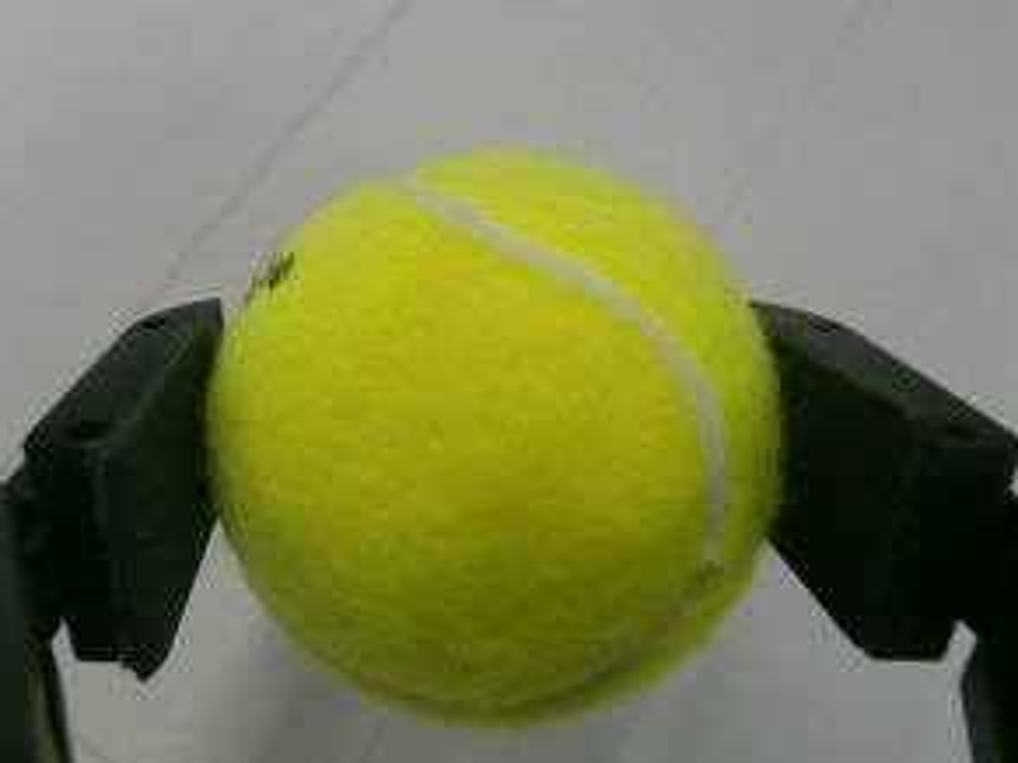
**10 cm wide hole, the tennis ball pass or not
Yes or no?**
yes

